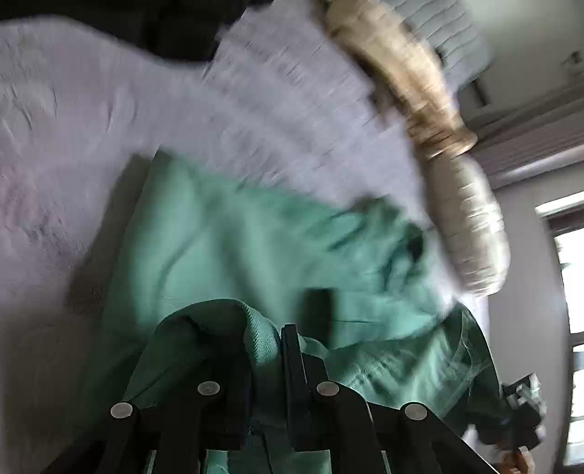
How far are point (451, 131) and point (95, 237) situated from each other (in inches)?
29.70

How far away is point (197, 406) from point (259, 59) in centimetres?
34.1

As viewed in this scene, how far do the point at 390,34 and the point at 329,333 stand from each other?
65.2 cm

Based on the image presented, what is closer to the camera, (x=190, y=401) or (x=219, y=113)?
(x=190, y=401)

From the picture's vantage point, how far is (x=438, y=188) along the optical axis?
0.583 m

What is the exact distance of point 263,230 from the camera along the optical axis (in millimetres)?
194

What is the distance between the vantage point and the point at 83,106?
131 mm

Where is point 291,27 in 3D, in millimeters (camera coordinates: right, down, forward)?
(8, -350, 376)

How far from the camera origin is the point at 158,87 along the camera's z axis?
17.4 cm

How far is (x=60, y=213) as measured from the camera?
117 mm

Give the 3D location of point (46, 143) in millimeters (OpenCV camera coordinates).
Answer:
(-140, -59, 112)

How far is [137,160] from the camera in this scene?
15.9cm

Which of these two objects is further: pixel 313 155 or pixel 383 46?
pixel 383 46

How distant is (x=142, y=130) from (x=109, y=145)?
0.088 ft

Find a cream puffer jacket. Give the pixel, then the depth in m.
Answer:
(409,85), 0.563 m

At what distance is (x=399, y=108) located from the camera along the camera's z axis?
61.1cm

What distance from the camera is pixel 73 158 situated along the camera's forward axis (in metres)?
0.126

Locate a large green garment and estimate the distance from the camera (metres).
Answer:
[220, 241], 0.167 metres

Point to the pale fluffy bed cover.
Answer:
(0,168)

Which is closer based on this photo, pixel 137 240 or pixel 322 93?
pixel 137 240
